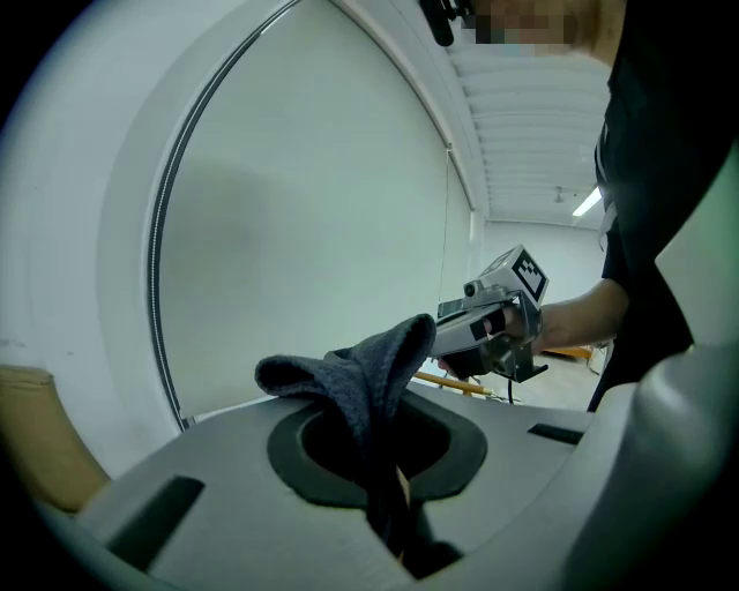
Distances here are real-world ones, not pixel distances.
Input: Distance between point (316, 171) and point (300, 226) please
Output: ~197 mm.
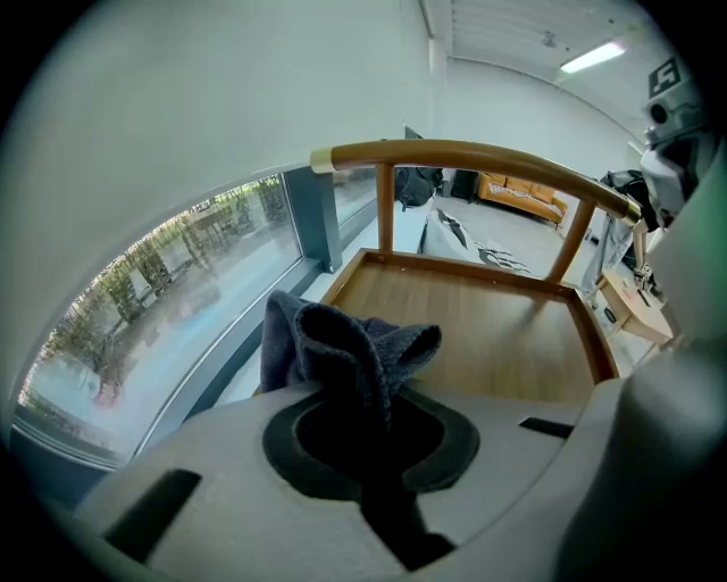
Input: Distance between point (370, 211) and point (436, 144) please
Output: ~903 mm.
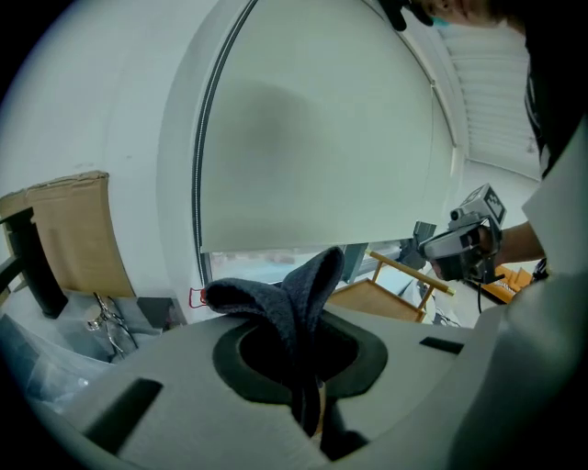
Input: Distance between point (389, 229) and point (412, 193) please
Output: ~422 mm.
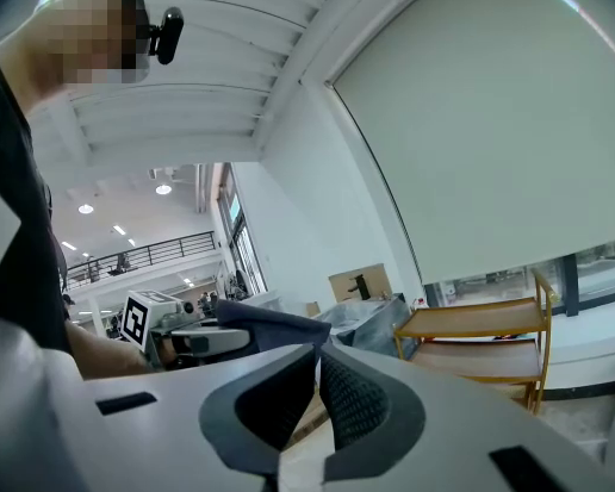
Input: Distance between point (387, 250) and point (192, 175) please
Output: ~7199 mm.
